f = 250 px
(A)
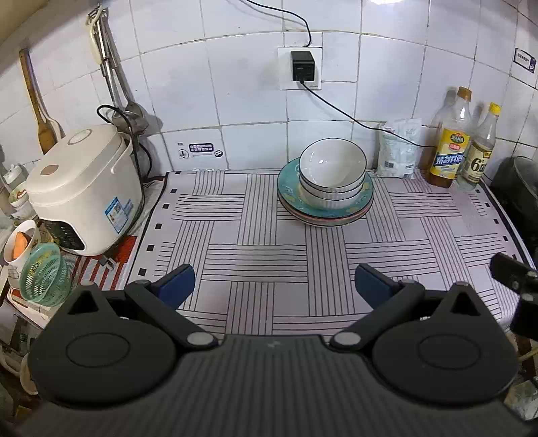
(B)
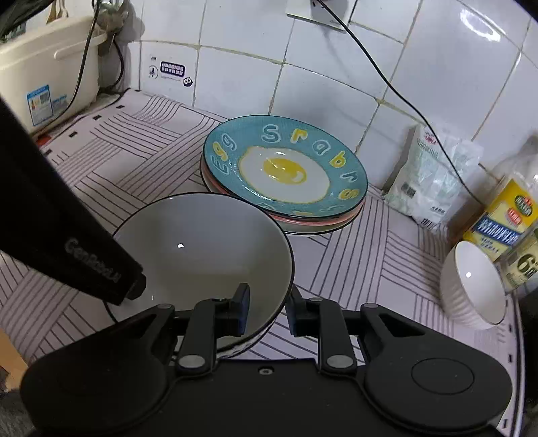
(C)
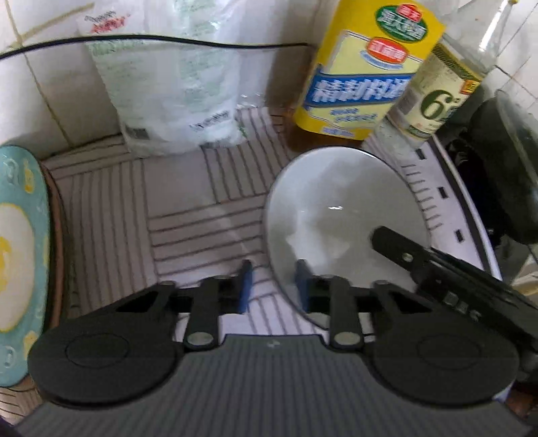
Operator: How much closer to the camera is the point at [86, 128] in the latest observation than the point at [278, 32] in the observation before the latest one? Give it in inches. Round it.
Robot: 4
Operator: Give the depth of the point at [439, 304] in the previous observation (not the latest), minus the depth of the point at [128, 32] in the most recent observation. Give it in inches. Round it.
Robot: 6
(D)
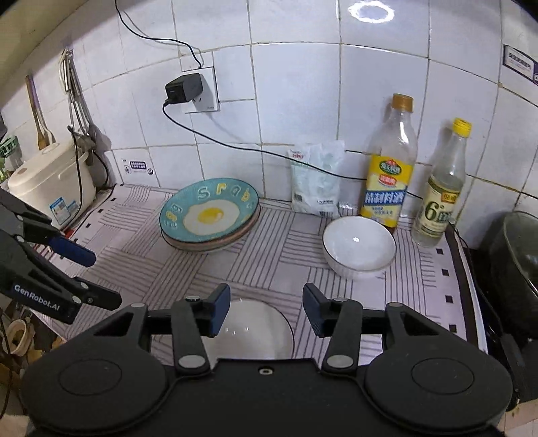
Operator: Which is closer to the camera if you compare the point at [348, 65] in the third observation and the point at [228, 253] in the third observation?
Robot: point at [348, 65] in the third observation
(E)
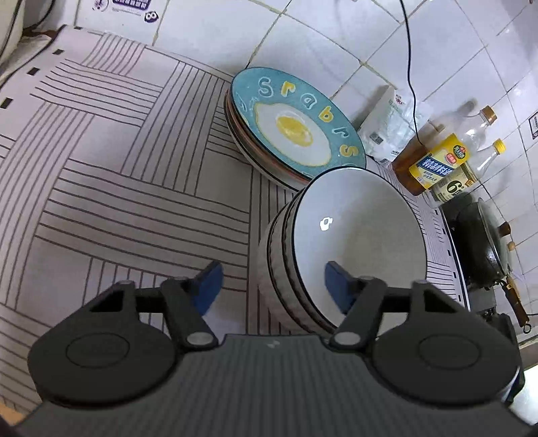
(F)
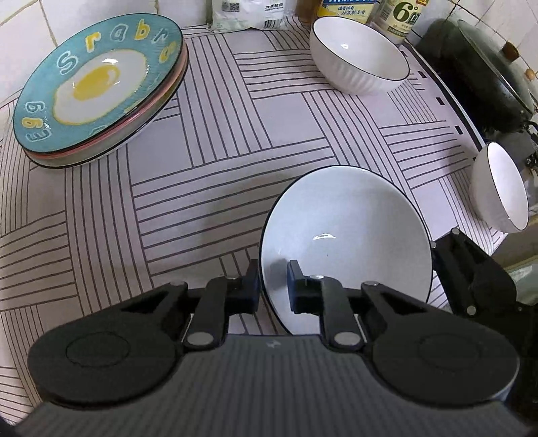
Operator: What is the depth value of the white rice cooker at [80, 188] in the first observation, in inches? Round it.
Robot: 14
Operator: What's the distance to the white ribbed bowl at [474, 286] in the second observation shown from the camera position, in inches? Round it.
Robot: 9
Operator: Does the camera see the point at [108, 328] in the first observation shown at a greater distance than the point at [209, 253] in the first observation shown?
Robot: No.
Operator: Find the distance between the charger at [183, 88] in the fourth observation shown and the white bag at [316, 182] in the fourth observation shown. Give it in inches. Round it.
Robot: 11
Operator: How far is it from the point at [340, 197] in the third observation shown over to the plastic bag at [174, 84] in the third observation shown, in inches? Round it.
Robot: 5
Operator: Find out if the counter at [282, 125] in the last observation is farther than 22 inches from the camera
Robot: No.
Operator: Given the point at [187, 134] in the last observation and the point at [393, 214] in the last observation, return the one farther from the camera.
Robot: point at [187, 134] in the last observation
